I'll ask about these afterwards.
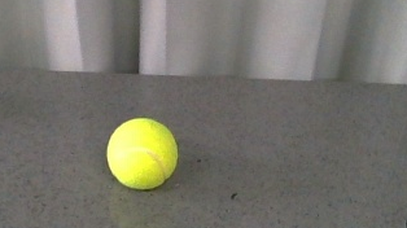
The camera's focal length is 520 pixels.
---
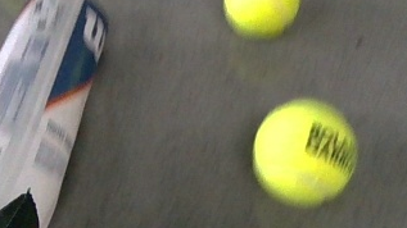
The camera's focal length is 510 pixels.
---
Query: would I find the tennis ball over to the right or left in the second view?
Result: right
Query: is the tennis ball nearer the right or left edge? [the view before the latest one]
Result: left
